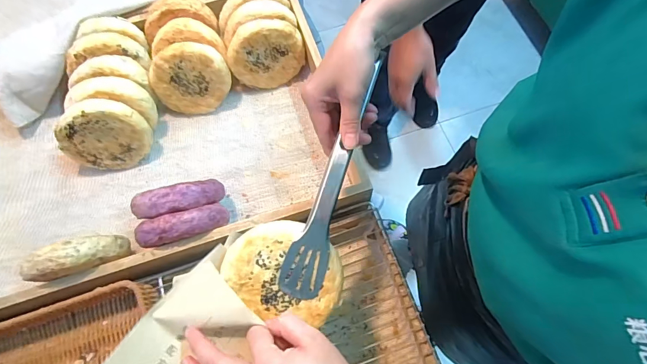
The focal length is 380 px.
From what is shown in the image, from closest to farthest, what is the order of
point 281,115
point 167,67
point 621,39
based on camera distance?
point 621,39, point 167,67, point 281,115

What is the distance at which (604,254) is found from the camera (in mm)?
197

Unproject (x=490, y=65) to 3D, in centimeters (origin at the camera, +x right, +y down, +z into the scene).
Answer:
(68.5, -47.8, 154.7)

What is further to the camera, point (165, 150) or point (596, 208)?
point (165, 150)

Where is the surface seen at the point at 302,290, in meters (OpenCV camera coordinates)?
(-0.021, 0.105, 0.378)

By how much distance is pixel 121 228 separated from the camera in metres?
0.57

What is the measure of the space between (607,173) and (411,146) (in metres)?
1.28

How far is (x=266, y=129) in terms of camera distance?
0.62 metres

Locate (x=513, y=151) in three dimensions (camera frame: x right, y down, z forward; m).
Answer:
(0.150, -0.025, 0.300)

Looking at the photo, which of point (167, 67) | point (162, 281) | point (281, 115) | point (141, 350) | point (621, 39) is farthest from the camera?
point (281, 115)

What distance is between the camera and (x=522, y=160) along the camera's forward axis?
278 millimetres

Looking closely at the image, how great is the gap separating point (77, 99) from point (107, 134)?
6.4cm

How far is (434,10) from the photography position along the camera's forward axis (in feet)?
1.24

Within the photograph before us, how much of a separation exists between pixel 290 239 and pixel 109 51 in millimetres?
421

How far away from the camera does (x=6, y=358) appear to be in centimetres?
46.3

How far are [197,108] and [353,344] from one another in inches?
16.79

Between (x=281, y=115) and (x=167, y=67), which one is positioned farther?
(x=281, y=115)

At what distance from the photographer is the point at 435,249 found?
2.217ft

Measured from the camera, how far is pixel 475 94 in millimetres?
1530

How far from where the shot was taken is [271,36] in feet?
1.85

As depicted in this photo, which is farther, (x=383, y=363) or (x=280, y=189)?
(x=280, y=189)

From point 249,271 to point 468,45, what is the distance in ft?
4.81

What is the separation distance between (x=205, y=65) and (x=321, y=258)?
352 mm
